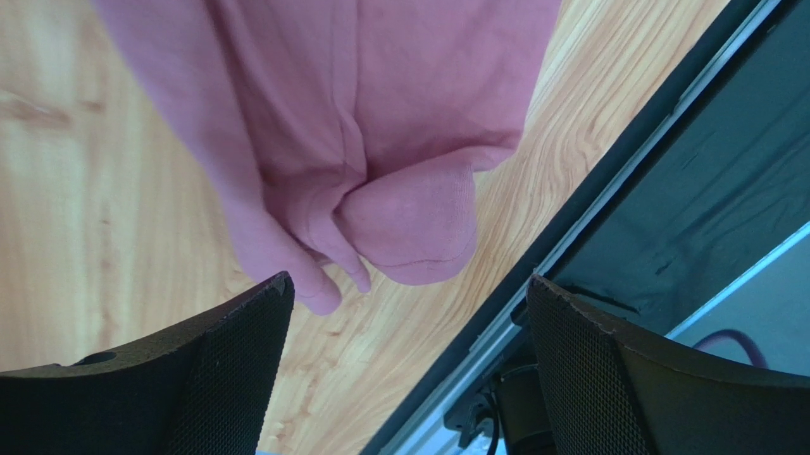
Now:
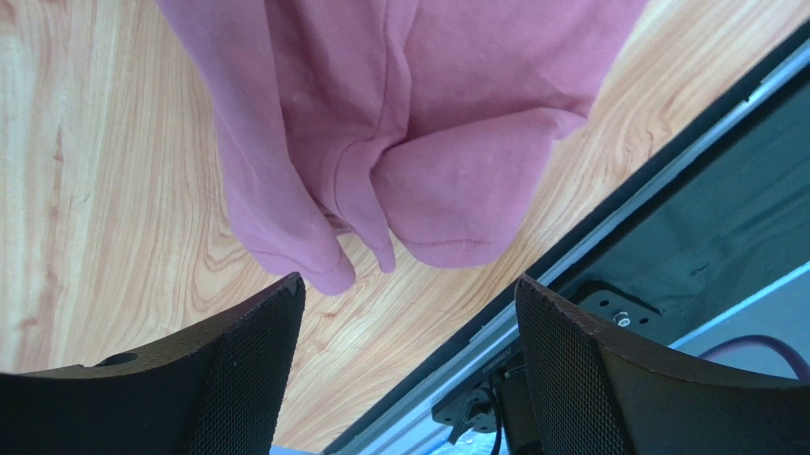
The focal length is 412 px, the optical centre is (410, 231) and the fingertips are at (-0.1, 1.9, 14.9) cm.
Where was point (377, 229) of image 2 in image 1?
[347, 257]
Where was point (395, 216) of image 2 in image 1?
[363, 246]
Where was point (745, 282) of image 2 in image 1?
[713, 276]
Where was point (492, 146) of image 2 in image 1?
[427, 183]
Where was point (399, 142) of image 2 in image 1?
[360, 185]
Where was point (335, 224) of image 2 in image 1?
[315, 256]
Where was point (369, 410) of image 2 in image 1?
[387, 421]
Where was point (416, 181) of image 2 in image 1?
[374, 215]
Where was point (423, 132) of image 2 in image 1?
[380, 174]
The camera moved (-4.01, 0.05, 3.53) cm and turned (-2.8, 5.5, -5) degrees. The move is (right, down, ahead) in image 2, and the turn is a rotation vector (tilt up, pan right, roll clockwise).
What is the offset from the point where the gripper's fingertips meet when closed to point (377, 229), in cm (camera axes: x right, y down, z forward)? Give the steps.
Match in image 1: (347, 257)
Lens distortion: small
With the camera's turn undone = (347, 257) rotated by (2.8, -5.5, 5) degrees = (305, 230)
Disparity in x = 305 - 377 = -72 px
Pixels from centre = 305 - 410 = -105 px
Depth = (focal length * move right - pixels from centre * move ahead) / disparity = (412 * (-4.01) - (-105) * 3.53) / (-72) = (-1652.12 - (-370.65)) / (-72) = -1281.47 / (-72) = 17.8 cm
Right of the camera = (x - centre x) * depth / focal length = (377 - 410) * 17.8 / 412 = -1.4 cm
Down from the camera = (y - centre y) * depth / focal length = (229 - 231) * 17.8 / 412 = -0.1 cm
From the fingertips = (right, down, depth) - fingertips = (-1.4, -0.1, 17.8) - (-0.1, 1.9, 14.9) = (-1.3, -2.0, 2.9) cm
Is that point where the fingertips would close? no
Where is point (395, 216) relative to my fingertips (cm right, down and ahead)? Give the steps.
Match in image 1: (363, 246)
Lens distortion: small
With the camera's turn undone = (363, 246) rotated by (2.8, -5.5, 5) degrees = (322, 220)
Disparity in x = 322 - 395 = -73 px
Pixels from centre = 322 - 410 = -88 px
Depth = (focal length * move right - pixels from centre * move ahead) / disparity = (412 * (-4.01) - (-88) * 3.53) / (-73) = (-1652.12 - (-310.64)) / (-73) = -1341.48 / (-73) = 18.4 cm
Right of the camera = (x - centre x) * depth / focal length = (395 - 410) * 18.4 / 412 = -0.7 cm
Down from the camera = (y - centre y) * depth / focal length = (216 - 231) * 18.4 / 412 = -0.7 cm
From the fingertips = (right, down, depth) - fingertips = (-0.7, -0.7, 18.4) - (-0.1, 1.9, 14.9) = (-0.6, -2.6, 3.5) cm
Is that point where the fingertips would close? no
